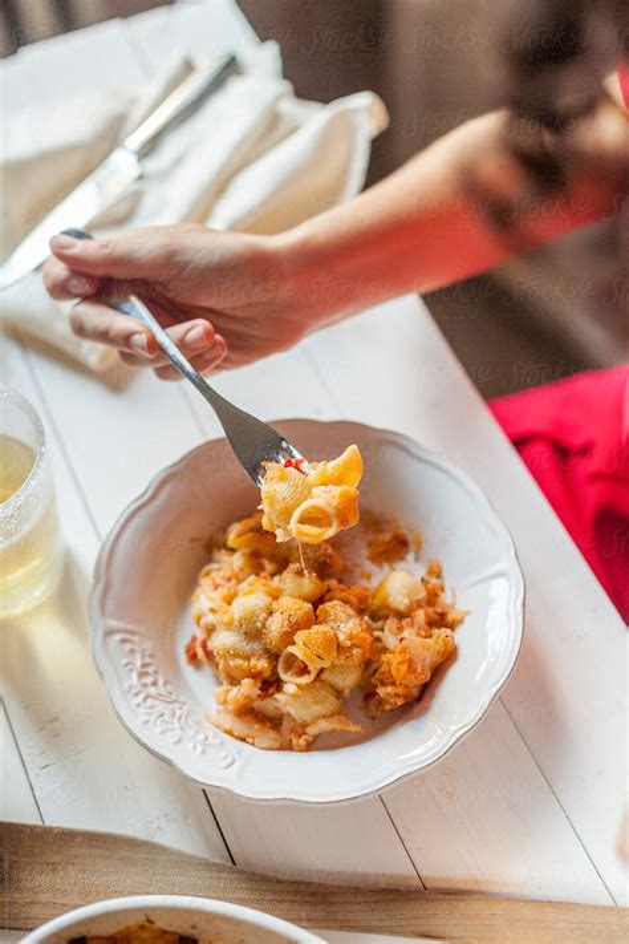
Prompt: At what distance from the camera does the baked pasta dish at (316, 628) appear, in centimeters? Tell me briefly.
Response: Its depth is about 79.5 centimeters.

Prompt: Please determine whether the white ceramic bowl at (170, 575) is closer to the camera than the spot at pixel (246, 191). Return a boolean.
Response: True

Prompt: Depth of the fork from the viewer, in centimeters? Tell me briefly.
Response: The fork sits about 84.4 centimeters away.

